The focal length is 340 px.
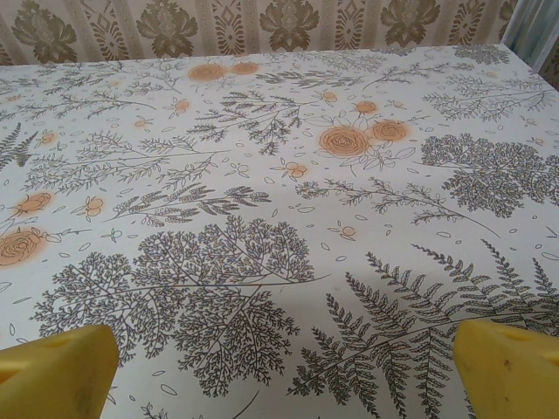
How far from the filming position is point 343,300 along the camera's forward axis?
184 mm

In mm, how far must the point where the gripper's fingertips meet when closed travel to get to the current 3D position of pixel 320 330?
86

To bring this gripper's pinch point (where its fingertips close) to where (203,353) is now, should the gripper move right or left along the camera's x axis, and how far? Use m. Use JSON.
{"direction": "left", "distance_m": 0.040}

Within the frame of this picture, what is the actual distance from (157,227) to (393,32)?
14.37 inches

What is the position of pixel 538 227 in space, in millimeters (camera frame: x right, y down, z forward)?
(162, 11, 212)

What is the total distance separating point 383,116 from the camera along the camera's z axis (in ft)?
0.98

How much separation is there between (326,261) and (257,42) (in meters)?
0.32

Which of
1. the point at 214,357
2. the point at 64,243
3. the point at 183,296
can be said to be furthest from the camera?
the point at 64,243

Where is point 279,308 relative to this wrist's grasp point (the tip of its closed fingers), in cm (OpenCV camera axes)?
(-0.2, 1.7, 8.9)

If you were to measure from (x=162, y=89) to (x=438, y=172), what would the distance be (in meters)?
0.27

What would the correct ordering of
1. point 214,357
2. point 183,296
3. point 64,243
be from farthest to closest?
point 64,243 → point 183,296 → point 214,357

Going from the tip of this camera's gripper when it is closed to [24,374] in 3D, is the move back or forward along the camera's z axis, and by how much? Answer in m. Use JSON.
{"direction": "back", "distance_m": 0.027}

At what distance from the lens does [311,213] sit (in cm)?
22.6

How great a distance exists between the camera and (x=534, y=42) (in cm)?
39.4

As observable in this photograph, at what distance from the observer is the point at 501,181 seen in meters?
0.24

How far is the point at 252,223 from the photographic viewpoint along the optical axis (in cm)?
22.2

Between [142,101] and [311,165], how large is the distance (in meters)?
0.19

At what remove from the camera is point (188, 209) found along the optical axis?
0.23 m

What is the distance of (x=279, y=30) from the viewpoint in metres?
0.40

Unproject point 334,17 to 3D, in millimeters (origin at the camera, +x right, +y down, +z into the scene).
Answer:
(60, -223, 393)

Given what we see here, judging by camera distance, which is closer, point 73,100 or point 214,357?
point 214,357

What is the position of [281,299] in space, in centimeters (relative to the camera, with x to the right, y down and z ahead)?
(0.0, 4.9, 18.5)

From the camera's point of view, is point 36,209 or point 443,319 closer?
point 443,319

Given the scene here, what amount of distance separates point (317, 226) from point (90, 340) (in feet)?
0.51

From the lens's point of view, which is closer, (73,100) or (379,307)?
(379,307)

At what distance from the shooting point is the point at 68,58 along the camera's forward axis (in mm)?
410

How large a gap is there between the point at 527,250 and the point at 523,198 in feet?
0.15
